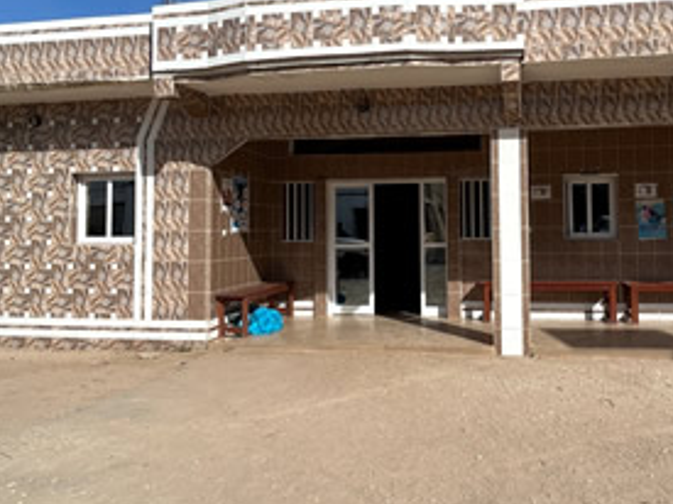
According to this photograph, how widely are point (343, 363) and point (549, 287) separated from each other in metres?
3.42

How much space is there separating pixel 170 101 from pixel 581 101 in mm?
5096

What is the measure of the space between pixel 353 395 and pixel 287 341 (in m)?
2.54

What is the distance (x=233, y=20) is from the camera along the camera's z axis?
831 cm

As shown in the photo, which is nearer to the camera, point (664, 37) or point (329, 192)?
point (664, 37)

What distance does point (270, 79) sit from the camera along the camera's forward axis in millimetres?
8460

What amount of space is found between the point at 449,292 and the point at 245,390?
4346mm

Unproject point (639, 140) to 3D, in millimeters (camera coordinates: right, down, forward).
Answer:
(4443, -1616, 10375)

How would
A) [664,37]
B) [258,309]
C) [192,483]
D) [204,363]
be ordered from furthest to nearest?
1. [258,309]
2. [204,363]
3. [664,37]
4. [192,483]

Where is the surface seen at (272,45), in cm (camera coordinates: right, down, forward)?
(-69, -230, 812)

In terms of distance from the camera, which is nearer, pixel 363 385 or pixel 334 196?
pixel 363 385

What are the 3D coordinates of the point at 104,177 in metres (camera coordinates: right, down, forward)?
(-3.03, -1.02, 10.12)

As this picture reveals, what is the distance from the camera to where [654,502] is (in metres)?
4.35

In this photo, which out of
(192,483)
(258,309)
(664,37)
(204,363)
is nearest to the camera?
(192,483)

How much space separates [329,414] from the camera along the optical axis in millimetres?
6618

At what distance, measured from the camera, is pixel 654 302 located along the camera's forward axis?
10.5 meters

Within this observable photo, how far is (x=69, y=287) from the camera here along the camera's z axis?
10.1 meters

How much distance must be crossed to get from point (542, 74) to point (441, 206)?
338 centimetres

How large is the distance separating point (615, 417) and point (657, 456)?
38.9 inches

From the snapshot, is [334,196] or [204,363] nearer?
[204,363]

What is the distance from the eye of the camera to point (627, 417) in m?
6.10

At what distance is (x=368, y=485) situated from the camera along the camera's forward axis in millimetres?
4894

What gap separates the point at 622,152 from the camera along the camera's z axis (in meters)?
10.4
